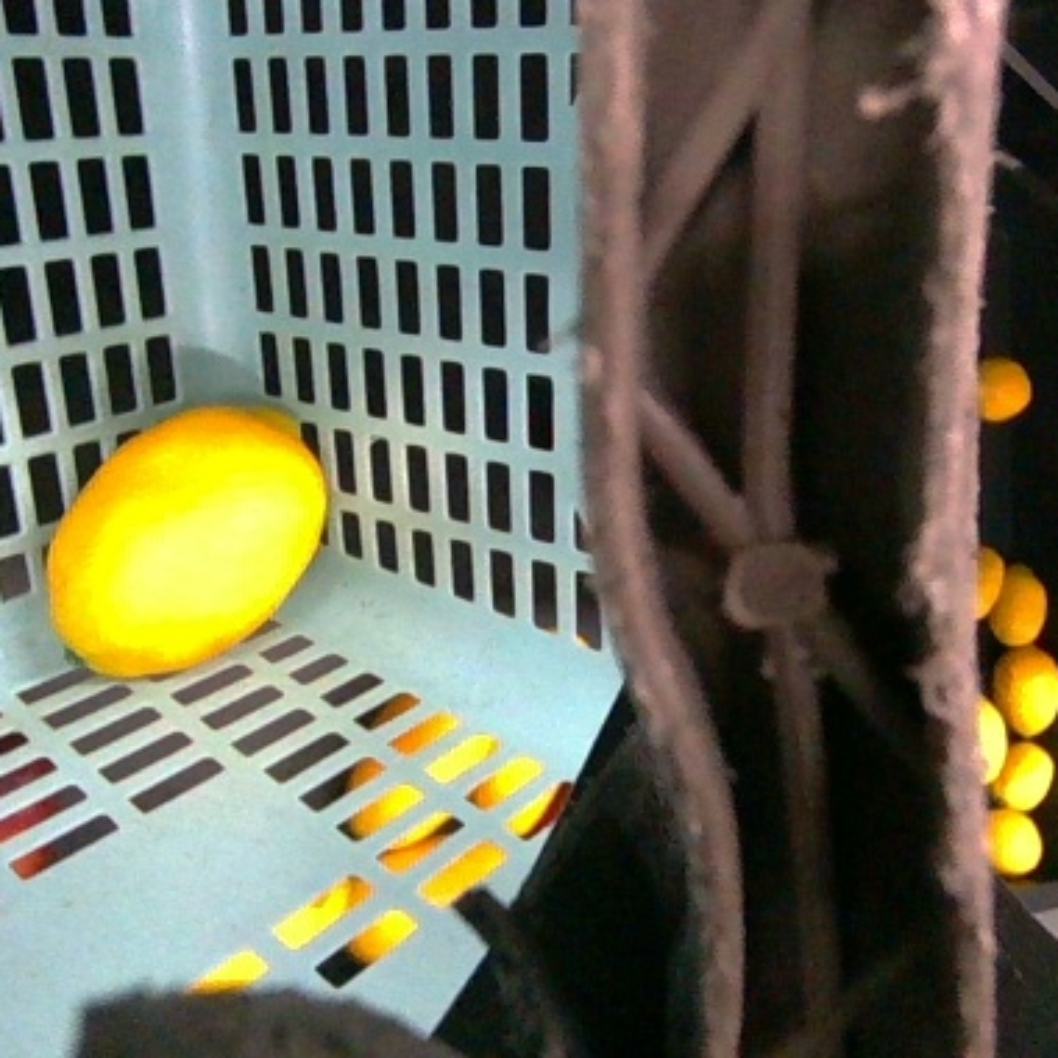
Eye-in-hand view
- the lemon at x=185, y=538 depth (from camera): 29.4 cm
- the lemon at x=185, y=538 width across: 8.3 cm
